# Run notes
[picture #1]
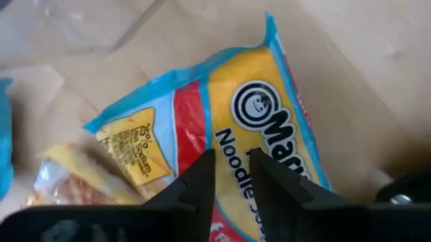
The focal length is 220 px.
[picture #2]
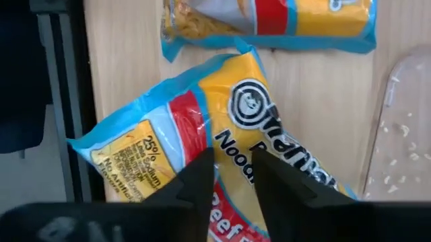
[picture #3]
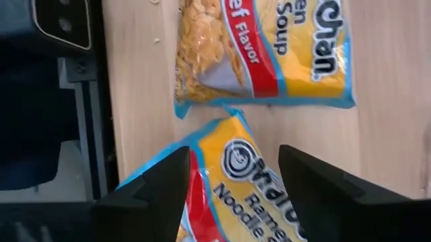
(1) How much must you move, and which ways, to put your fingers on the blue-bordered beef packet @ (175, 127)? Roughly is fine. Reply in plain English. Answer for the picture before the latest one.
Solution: It needs 1 inch left, 1 inch up and 0 inches back.
